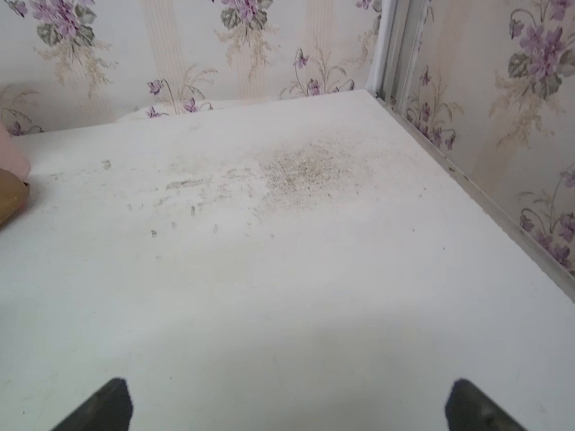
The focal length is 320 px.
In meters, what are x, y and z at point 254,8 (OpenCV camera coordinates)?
(-0.045, -0.257, 0.425)

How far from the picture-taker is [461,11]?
382mm

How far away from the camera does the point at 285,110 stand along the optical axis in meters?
0.44

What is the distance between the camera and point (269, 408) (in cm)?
18.4

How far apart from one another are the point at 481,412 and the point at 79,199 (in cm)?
34.9

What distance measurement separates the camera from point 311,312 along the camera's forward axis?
0.23 meters

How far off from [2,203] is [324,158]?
0.30 m

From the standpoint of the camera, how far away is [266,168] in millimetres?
348

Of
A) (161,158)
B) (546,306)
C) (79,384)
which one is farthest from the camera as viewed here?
(161,158)

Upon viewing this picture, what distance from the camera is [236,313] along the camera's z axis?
226 millimetres

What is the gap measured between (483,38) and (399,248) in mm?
262

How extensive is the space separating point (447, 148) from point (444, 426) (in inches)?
13.82

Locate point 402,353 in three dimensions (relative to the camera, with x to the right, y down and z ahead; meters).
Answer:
(0.073, 0.082, 0.206)

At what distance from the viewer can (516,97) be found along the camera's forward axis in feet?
1.09

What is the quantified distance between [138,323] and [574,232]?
1.247ft

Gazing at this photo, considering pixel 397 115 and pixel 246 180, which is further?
pixel 397 115

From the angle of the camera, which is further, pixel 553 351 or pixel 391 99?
pixel 391 99

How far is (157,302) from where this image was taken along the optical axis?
0.762ft

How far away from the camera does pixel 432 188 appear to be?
0.32 m

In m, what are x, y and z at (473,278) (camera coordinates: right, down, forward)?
(0.141, 0.045, 0.245)

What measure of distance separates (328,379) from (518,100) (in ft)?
1.06

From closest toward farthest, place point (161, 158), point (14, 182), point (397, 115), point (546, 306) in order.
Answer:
point (546, 306) → point (14, 182) → point (161, 158) → point (397, 115)

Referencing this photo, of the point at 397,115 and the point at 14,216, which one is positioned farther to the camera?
the point at 397,115
